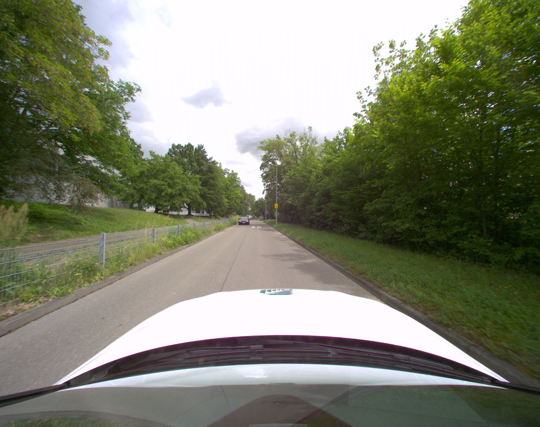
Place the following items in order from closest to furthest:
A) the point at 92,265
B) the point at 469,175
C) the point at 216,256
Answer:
the point at 92,265 → the point at 469,175 → the point at 216,256

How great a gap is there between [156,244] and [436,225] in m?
9.71

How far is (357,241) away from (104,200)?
49.8ft

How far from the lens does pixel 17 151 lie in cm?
1063

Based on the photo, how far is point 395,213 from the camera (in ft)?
23.3

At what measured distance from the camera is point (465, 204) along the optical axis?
18.4 ft

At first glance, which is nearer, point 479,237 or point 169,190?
point 479,237

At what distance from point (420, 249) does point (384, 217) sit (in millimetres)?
1472

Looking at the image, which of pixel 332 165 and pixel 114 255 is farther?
pixel 332 165

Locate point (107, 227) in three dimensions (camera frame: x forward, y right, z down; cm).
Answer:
(1507, -1243, 113)

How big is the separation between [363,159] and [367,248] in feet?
16.3

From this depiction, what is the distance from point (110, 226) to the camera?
619 inches

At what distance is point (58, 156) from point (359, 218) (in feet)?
57.8

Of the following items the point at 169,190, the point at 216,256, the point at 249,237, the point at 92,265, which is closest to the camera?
the point at 92,265

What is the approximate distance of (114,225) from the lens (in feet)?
52.7

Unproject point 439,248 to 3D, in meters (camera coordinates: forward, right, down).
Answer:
(6.02, 4.95, 1.05)

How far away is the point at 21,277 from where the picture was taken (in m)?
3.44

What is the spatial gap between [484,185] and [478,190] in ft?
2.79

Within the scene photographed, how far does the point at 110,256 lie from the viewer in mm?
5398

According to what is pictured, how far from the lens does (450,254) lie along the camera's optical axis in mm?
5708

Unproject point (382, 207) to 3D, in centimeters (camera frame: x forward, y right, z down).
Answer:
(719, 387, -18)

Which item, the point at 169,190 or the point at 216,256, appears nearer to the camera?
the point at 216,256

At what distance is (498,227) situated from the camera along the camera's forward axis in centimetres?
483
